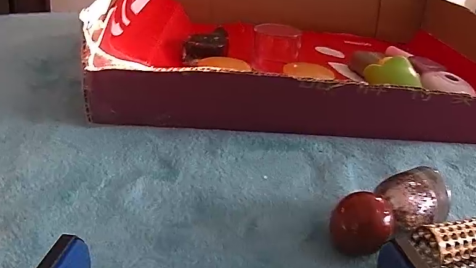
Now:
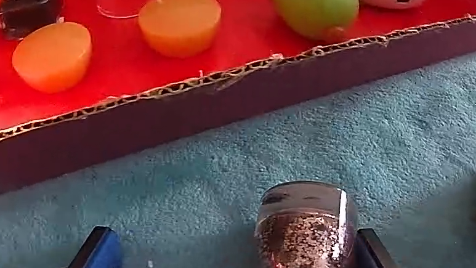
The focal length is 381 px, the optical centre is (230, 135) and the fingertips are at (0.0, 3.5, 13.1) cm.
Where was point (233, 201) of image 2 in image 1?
[322, 165]
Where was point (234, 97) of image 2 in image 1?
[334, 104]
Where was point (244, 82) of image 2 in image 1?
[342, 90]
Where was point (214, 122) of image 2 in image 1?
[318, 129]
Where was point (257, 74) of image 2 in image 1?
[350, 87]
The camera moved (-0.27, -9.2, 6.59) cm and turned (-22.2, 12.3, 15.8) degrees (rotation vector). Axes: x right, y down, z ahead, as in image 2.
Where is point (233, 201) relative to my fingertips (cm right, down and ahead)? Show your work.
In image 1: (322, 165)
Lens distortion: small
Corrected for the turn = (322, 165) rotated by (22.2, -12.3, -15.8) degrees = (225, 0)
Disparity in y = 0 - 201 = -201 px
Pixels from centre = 0 - 135 = -135 px
Depth = (focal length * move down - pixels from centre * move ahead) / disparity = (381 * (-9.2) - (-135) * 6.59) / (-201) = (-3505.2 - (-889.65)) / (-201) = -2615.55 / (-201) = 13.0 cm
Right of the camera = (x - centre x) * depth / focal length = (233 - 230) * 13.0 / 381 = 0.1 cm
Down from the camera = (y - centre y) * depth / focal length = (201 - 135) * 13.0 / 381 = 2.3 cm
From the fingertips = (right, down, depth) - fingertips = (0.1, 2.3, 13.0) - (0.0, 3.5, 13.1) = (0.1, -1.2, -0.1) cm
If I closed now, would that point be between the fingertips? maybe
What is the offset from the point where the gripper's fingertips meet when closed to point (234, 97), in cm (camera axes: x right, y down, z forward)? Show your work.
In image 1: (334, 104)
Lens distortion: small
Corrected for the turn = (334, 104) rotated by (22.2, -12.3, -15.8) degrees = (222, -72)
Disparity in y = -72 - 97 = -169 px
Pixels from centre = -72 - 135 = -207 px
Depth = (focal length * move down - pixels from centre * move ahead) / disparity = (381 * (-9.2) - (-207) * 6.59) / (-169) = (-3505.2 - (-1364.13)) / (-169) = -2141.07 / (-169) = 12.7 cm
Right of the camera = (x - centre x) * depth / focal length = (234 - 230) * 12.7 / 381 = 0.1 cm
Down from the camera = (y - centre y) * depth / focal length = (97 - 135) * 12.7 / 381 = -1.3 cm
From the fingertips = (right, down, depth) - fingertips = (0.1, -1.3, 12.7) - (0.0, 3.5, 13.1) = (0.1, -4.8, -0.4) cm
If I closed now, would that point be between the fingertips? no
